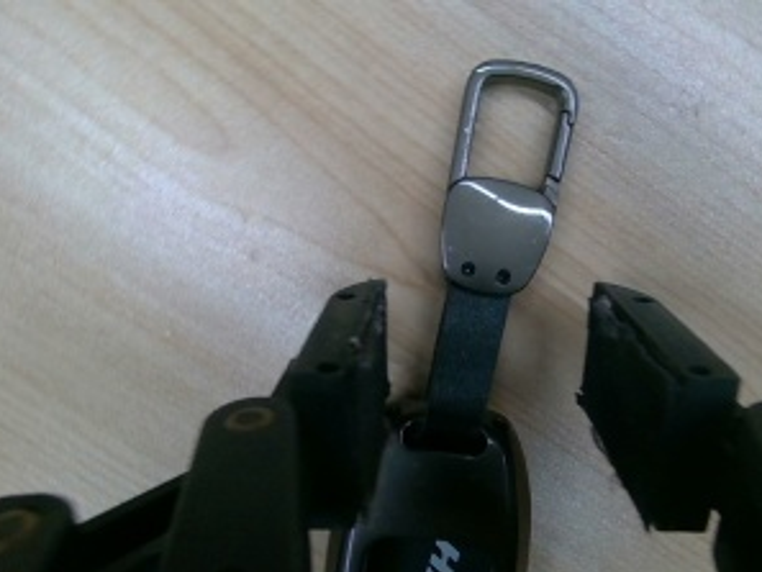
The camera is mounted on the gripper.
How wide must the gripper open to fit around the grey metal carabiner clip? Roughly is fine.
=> 2 centimeters
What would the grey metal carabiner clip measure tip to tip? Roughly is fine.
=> 4 centimeters
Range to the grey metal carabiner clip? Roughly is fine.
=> 10 centimeters
